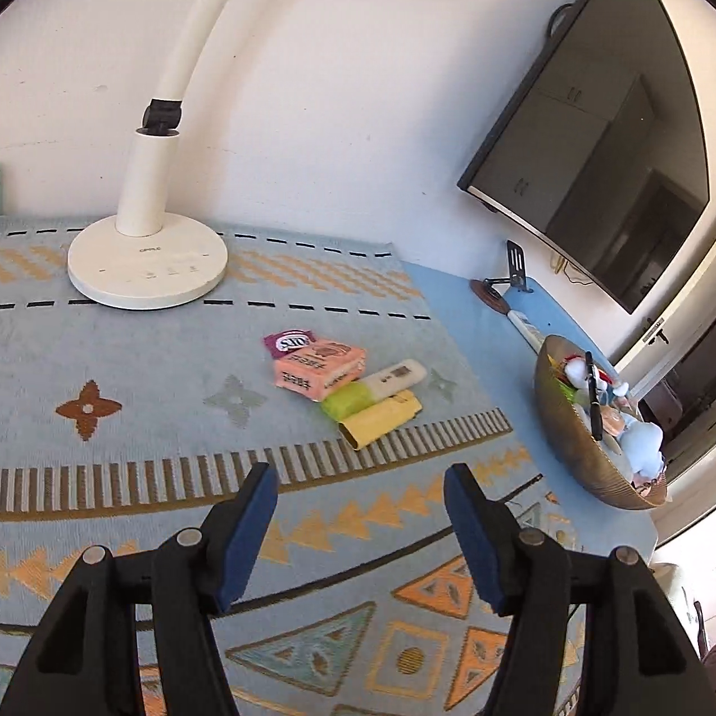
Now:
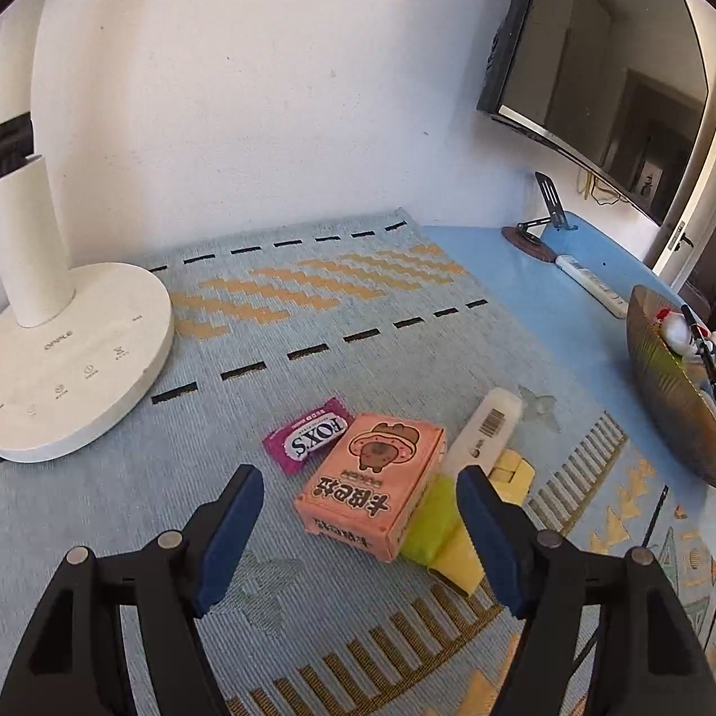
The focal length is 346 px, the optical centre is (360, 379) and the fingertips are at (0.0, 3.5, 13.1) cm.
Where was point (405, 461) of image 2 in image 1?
[339, 356]
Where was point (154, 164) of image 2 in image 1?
[236, 164]
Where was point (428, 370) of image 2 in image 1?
[371, 340]
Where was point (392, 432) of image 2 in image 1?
[336, 346]
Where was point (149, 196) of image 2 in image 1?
[225, 183]
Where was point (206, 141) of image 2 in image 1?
[273, 160]
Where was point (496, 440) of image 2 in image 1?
[400, 380]
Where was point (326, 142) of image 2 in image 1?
[350, 184]
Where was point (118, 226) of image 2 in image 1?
[198, 195]
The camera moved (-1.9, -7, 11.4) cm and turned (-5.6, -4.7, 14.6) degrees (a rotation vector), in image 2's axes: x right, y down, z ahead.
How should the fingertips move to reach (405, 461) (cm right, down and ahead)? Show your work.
Same point in image 1: (339, 356)
Lens distortion: small
Without the rotation = (339, 356) rotated by (5.6, 4.7, -14.6) degrees = (358, 325)
Parallax in y = 325 - 461 = -136 px
Pixels from centre = 325 - 379 = -54 px
Depth = (focal length * move down - pixels from centre * move ahead) / parallax = (346 * (-7) - (-54) * 11.4) / (-136) = (-2422 - (-615.6)) / (-136) = -1806.4 / (-136) = 13.3 cm
Right of the camera = (x - centre x) * depth / focal length = (405 - 360) * 13.3 / 346 = 1.7 cm
Down from the camera = (y - centre y) * depth / focal length = (461 - 379) * 13.3 / 346 = 3.2 cm
Offset = (right, down, depth) - fingertips = (1.7, 3.2, 13.3) - (0.0, 3.5, 13.1) = (1.7, -0.3, 0.2) cm
Is that point where the fingertips would close? yes
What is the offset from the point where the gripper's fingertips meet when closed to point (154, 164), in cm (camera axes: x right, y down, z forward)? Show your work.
Same point in image 1: (236, 164)
Lens distortion: too large to triangulate
Depth: about 18.4 cm
Right of the camera: about -15.1 cm
Down from the camera: about -15.9 cm
Offset = (right, down, depth) - fingertips = (-15.1, -15.9, 18.4) - (0.0, 3.5, 13.1) = (-15.1, -19.4, 5.3) cm
Is that point where the fingertips would close? no
